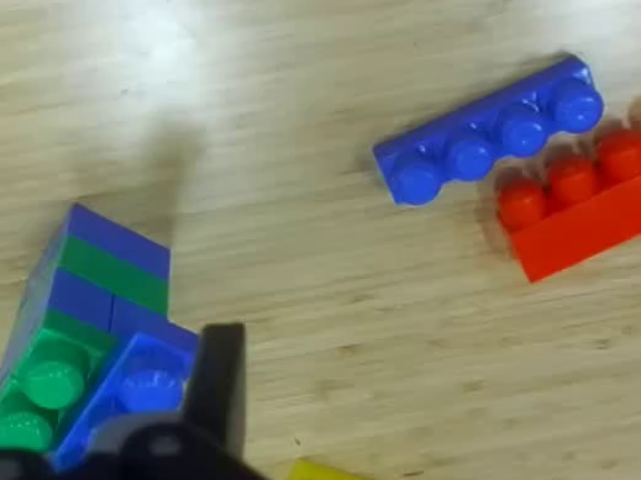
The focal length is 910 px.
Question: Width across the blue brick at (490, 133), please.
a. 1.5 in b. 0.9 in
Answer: a.

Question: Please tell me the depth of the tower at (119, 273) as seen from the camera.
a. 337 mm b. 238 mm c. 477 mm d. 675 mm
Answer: c.

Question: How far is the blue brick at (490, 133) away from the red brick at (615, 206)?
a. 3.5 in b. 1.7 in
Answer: a.

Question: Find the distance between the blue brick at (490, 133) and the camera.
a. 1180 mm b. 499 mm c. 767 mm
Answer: b.

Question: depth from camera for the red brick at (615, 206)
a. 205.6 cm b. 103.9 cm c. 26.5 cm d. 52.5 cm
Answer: d.

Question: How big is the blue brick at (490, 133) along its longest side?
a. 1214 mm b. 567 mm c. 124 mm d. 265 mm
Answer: c.

